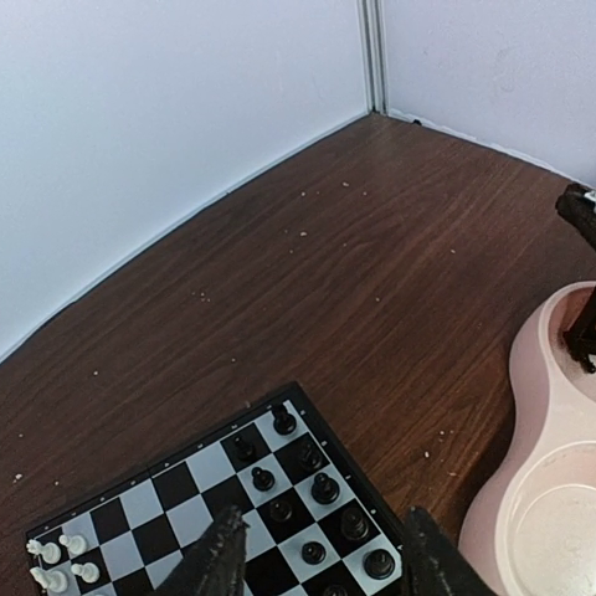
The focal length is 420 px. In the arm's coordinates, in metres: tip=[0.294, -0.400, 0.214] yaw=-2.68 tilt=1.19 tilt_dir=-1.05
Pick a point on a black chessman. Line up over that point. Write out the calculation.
Black chessman: pixel (282, 419)
Where the gripper would land: (363, 588)
Offset right in the image ~ -0.055 m
Offset up in the image ~ 0.125 m
Image right, in the arm's axes = (cos(yaw), sin(yaw)) = (cos(-2.68), sin(-2.68)) = (-0.895, -0.445)
Image up, in the arm's axes = (-sin(yaw), cos(yaw)) = (0.445, -0.895)
Move = offset right * image right + offset up * image up = -0.055 * (-0.895, -0.445) + 0.125 * (0.445, -0.895) = (0.105, -0.087) m
Target = tip + move = (0.294, -0.400) + (0.105, -0.087) = (0.399, -0.487) m
Distance to move = sqrt(0.105**2 + (-0.087)**2) = 0.136 m
Lined up already (within 0.02 m)? 0.136 >= 0.02, so no
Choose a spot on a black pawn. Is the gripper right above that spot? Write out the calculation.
Black pawn: pixel (324, 487)
Where the gripper would land: (363, 588)
Offset right in the image ~ -0.023 m
Offset up in the image ~ 0.067 m
Image right, in the arm's axes = (cos(yaw), sin(yaw)) = (cos(-2.68), sin(-2.68)) = (-0.895, -0.445)
Image up, in the arm's axes = (-sin(yaw), cos(yaw)) = (0.445, -0.895)
Move = offset right * image right + offset up * image up = -0.023 * (-0.895, -0.445) + 0.067 * (0.445, -0.895) = (0.050, -0.050) m
Target = tip + move = (0.294, -0.400) + (0.050, -0.050) = (0.344, -0.450) m
Distance to move = sqrt(0.050**2 + (-0.050)**2) = 0.071 m
Lined up (within 0.02 m)? 0.071 >= 0.02, so no
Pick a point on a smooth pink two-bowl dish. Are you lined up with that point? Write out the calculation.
Smooth pink two-bowl dish: pixel (580, 514)
Where the gripper would land: (363, 588)
Offset right in the image ~ 0.158 m
Offset up in the image ~ 0.031 m
Image right, in the arm's axes = (cos(yaw), sin(yaw)) = (cos(-2.68), sin(-2.68)) = (-0.895, -0.445)
Image up, in the arm's axes = (-sin(yaw), cos(yaw)) = (0.445, -0.895)
Move = offset right * image right + offset up * image up = 0.158 * (-0.895, -0.445) + 0.031 * (0.445, -0.895) = (-0.128, -0.098) m
Target = tip + move = (0.294, -0.400) + (-0.128, -0.098) = (0.166, -0.498) m
Distance to move = sqrt((-0.128)**2 + (-0.098)**2) = 0.161 m
Lined up (within 0.02 m)? 0.161 >= 0.02, so no
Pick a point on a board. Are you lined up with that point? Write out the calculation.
Board: pixel (139, 527)
Where the gripper would land: (363, 588)
Offset right in the image ~ -0.164 m
Offset up in the image ~ 0.036 m
Image right, in the arm's axes = (cos(yaw), sin(yaw)) = (cos(-2.68), sin(-2.68)) = (-0.895, -0.445)
Image up, in the arm's axes = (-sin(yaw), cos(yaw)) = (0.445, -0.895)
Move = offset right * image right + offset up * image up = -0.164 * (-0.895, -0.445) + 0.036 * (0.445, -0.895) = (0.163, 0.041) m
Target = tip + move = (0.294, -0.400) + (0.163, 0.041) = (0.457, -0.359) m
Distance to move = sqrt(0.163**2 + 0.041**2) = 0.168 m
Lined up (within 0.02 m)? 0.168 >= 0.02, so no
